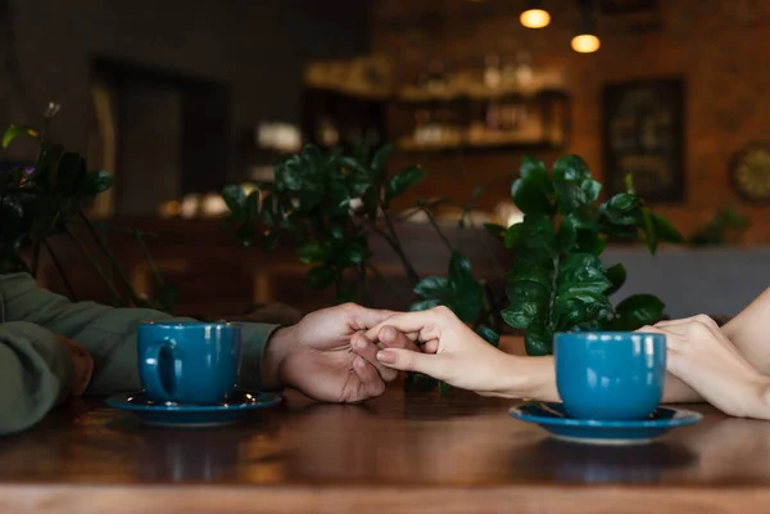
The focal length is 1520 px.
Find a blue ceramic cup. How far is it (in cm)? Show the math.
Position in the image: (610, 374)
Edges: (556, 372), (665, 375)
Size in the image = √((665 − 556)² + (375 − 372)²) = 109 px
Actual size ≈ 8.7 cm
Depth = focal length × actual size / size in the image = 1520 × 8.7 / 109 = 121.3 cm
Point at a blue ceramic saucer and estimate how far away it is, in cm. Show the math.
Position in the image: (602, 428)
Edges: (510, 413), (697, 420)
Size in the image = √((697 − 510)² + (420 − 413)²) = 187 px
Actual size ≈ 14.9 cm
Depth = focal length × actual size / size in the image = 1520 × 14.9 / 187 = 121.1 cm
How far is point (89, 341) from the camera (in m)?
1.566
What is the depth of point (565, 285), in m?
1.573
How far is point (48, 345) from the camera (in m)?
1.368
